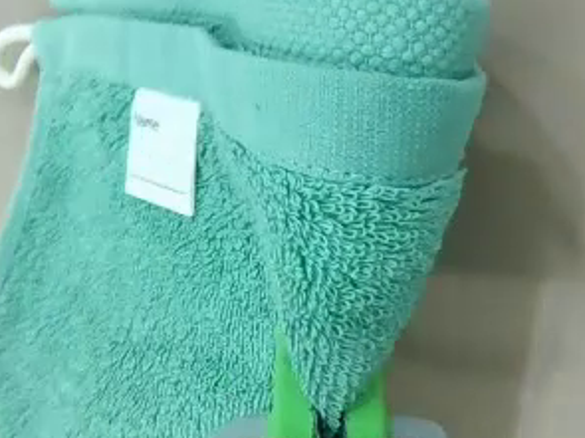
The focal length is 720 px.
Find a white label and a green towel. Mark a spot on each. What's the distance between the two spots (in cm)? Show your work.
White label: at (161, 121), depth ≈ 18.2 cm
Green towel: at (129, 320), depth ≈ 19.0 cm
Offset in the image plane ≈ 5.5 cm
Depth offset = 19.0 − 18.2 = 0.8 cm
Distance = √(offset in the image plane² + depth offset²) = √(5.5² + 0.8²) = 5.6 cm
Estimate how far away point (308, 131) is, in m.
0.131
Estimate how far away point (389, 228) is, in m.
0.129
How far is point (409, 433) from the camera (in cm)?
11.7
